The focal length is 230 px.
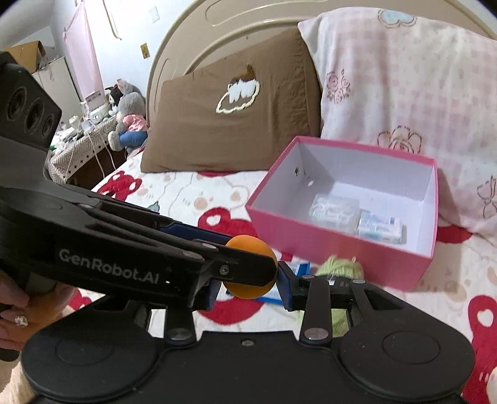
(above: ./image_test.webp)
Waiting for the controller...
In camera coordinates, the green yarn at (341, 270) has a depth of 28.0 cm.
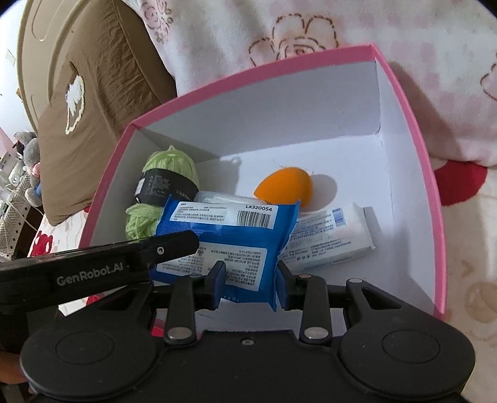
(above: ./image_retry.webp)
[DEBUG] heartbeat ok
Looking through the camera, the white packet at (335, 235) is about 17.2 cm away.
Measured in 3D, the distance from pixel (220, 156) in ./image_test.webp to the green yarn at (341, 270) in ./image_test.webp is 44.4 cm.
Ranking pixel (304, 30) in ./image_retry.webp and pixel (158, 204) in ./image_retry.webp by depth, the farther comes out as pixel (158, 204) in ./image_retry.webp.
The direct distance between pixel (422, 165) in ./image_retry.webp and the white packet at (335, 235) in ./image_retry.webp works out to 9.7 cm.
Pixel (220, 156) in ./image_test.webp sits 60.6 cm from the camera.
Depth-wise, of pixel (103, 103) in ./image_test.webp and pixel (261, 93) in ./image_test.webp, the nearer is pixel (261, 93) in ./image_test.webp.
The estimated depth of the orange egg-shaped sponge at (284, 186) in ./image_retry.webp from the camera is 19.8 cm.
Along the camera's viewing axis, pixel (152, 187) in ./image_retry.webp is 22.6 cm out.
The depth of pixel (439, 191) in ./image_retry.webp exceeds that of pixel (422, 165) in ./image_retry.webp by 7.2 cm.
